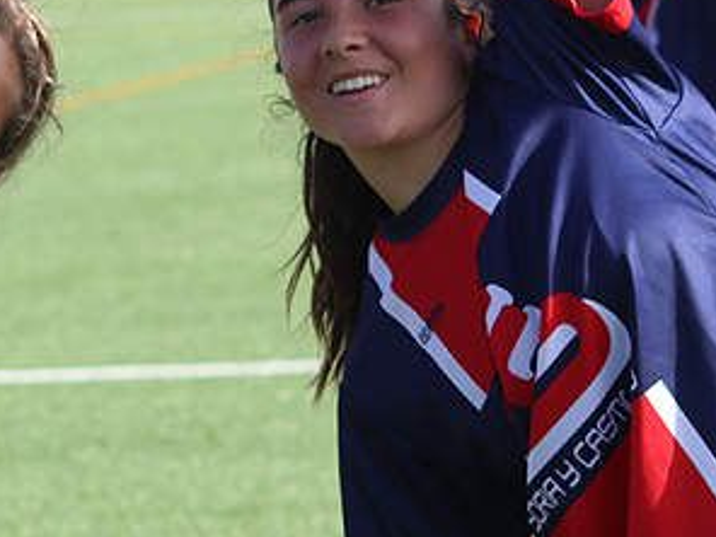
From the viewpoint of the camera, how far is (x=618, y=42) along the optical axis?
11.3 feet

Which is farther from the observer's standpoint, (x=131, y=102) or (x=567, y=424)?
(x=131, y=102)

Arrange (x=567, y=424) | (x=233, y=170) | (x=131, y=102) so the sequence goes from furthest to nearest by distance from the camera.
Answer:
(x=131, y=102) > (x=233, y=170) > (x=567, y=424)

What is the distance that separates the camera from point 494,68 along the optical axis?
3486 millimetres

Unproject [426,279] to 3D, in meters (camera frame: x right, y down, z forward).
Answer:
(0.07, 0.01, 3.39)

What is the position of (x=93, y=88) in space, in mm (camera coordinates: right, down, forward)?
(-1690, -1151, 20041)

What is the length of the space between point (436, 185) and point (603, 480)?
37 centimetres

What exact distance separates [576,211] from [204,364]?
732cm

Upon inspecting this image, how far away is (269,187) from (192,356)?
451 cm

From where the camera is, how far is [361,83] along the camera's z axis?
3.43 m

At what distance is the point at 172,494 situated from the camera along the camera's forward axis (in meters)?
8.55

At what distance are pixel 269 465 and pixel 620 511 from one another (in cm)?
567

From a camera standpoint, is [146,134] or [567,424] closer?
[567,424]

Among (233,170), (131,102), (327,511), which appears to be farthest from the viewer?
(131,102)

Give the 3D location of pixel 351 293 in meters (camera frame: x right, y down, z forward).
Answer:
(-0.01, 0.03, 3.74)

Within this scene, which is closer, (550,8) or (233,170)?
(550,8)

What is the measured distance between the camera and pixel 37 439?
943 cm

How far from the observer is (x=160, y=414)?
9.70 metres

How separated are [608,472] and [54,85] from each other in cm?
92

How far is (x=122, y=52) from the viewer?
22.6 meters

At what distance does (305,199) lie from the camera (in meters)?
3.72

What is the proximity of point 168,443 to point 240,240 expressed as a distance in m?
4.15

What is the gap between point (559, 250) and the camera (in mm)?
3286
